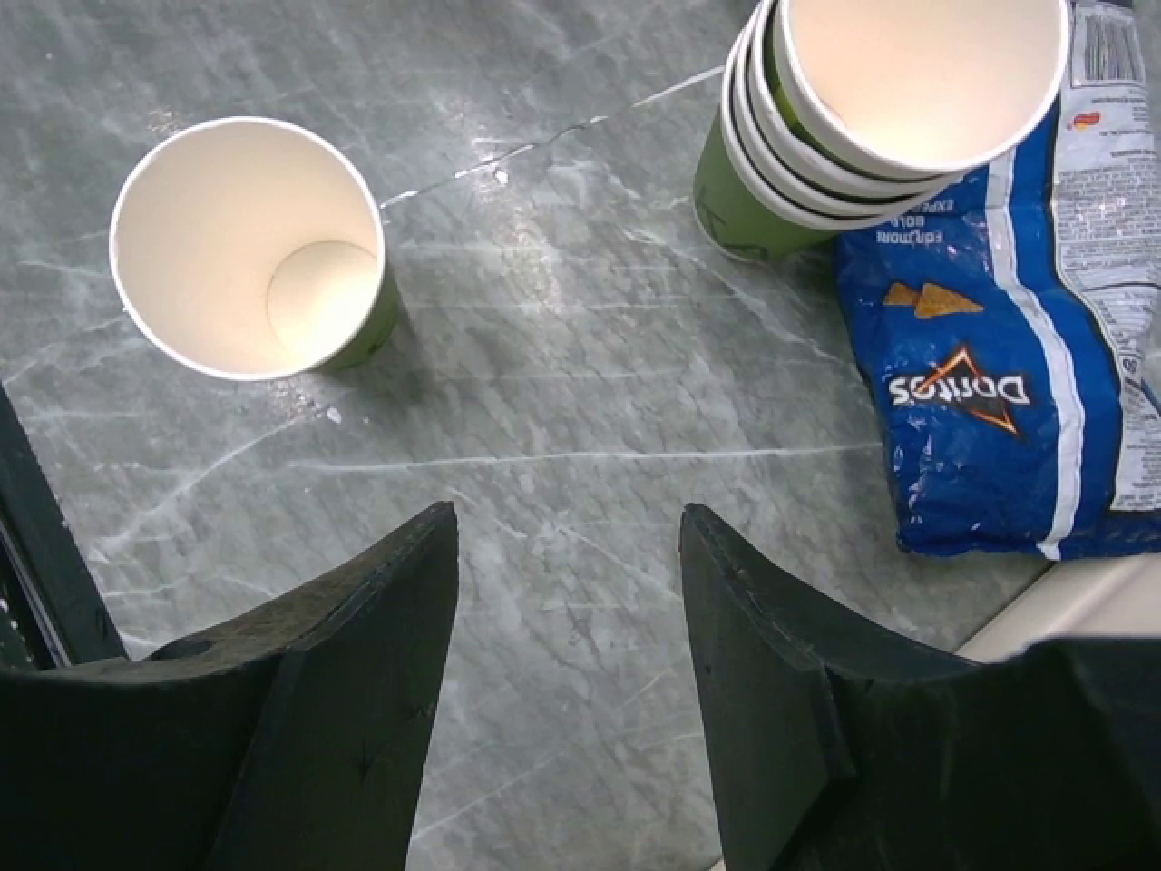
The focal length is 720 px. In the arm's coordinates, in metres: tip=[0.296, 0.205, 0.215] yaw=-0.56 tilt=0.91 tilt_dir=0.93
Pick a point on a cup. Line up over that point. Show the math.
Cup: pixel (247, 253)
Going straight down, the gripper lands at: (548, 482)
Error right in the image ≈ -0.130 m
Error up in the image ≈ 0.100 m
Image right, in the arm's axes = (cos(yaw), sin(yaw)) = (cos(-0.56), sin(-0.56)) = (0.847, -0.531)
Image up, in the arm's axes = (-sin(yaw), cos(yaw)) = (0.531, 0.847)
Move = error right × image right + error up × image up = -0.130 × (0.847, -0.531) + 0.100 × (0.531, 0.847) = (-0.057, 0.154) m
Goal = tip + move = (0.296, 0.205) + (-0.057, 0.154) = (0.239, 0.359) m
Length of the move = √((-0.057)² + 0.154²) = 0.164 m
Already lined up (within 0.02 m)? 0.164 ≥ 0.02, so no
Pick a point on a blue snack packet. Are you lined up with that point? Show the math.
Blue snack packet: pixel (1002, 303)
Going straight down, the gripper lands at: (548, 482)
Error right in the image ≈ 0.211 m
Error up in the image ≈ 0.084 m
Image right, in the arm's axes = (cos(yaw), sin(yaw)) = (cos(-0.56), sin(-0.56)) = (0.847, -0.531)
Image up, in the arm's axes = (-sin(yaw), cos(yaw)) = (0.531, 0.847)
Move = error right × image right + error up × image up = 0.211 × (0.847, -0.531) + 0.084 × (0.531, 0.847) = (0.223, -0.041) m
Goal = tip + move = (0.296, 0.205) + (0.223, -0.041) = (0.519, 0.164) m
Length of the move = √(0.223² + (-0.041)²) = 0.227 m
Lined up (within 0.02 m)? 0.227 ≥ 0.02, so no
